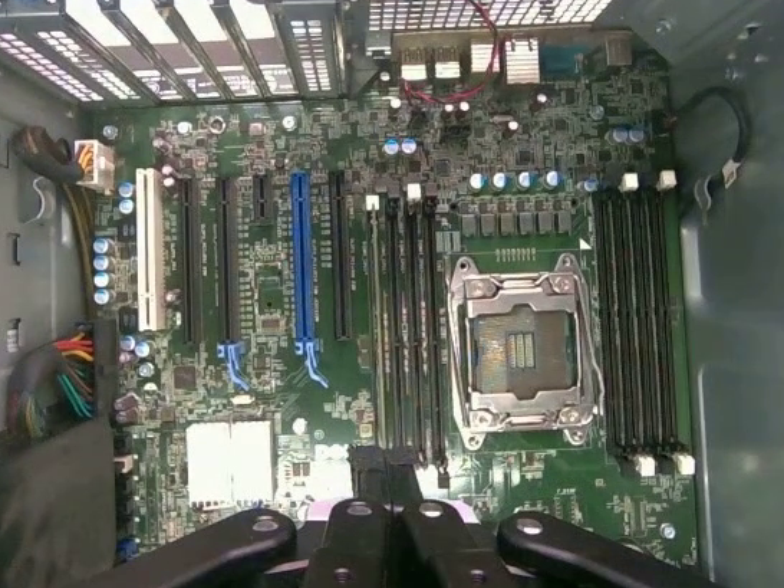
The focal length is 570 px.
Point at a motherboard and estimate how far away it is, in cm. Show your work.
Location: (379, 269)
Edge pixels: (121, 345), (681, 308)
Size in the image = √((681 - 121)² + (345 - 308)²) = 561 px
Actual size ≈ 30.3 cm
Depth = focal length · actual size / size in the image = 570 · 30.3 / 561 = 30.8 cm
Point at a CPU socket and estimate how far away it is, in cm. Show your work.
Location: (520, 328)
Edge pixels: (521, 274), (527, 429)
Size in the image = √((527 - 521)² + (429 - 274)²) = 155 px
Actual size ≈ 8.2 cm
Depth = focal length · actual size / size in the image = 570 · 8.2 / 155 = 30.2 cm
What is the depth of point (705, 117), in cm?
27.9
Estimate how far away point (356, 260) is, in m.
0.307
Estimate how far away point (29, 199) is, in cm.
26.3
